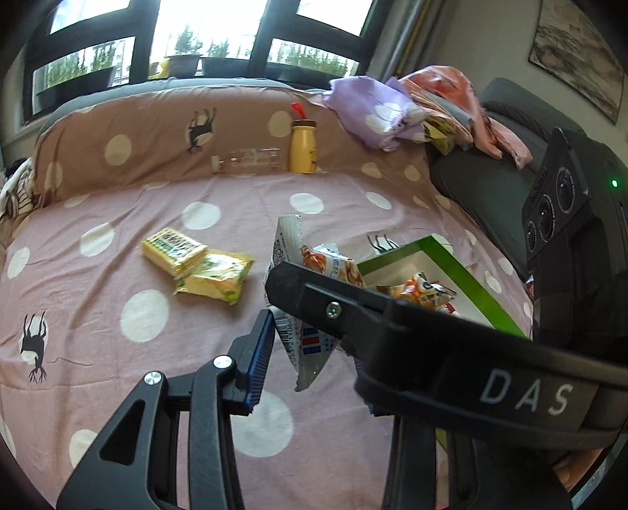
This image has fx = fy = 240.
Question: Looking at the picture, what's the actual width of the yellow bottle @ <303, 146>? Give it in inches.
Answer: Close to 2.4 in.

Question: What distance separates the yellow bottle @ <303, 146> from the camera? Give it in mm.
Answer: Depth: 543 mm.

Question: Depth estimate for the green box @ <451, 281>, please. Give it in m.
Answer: The depth is 0.354 m.

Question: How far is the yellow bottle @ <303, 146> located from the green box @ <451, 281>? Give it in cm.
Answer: It comes to 44.4 cm.

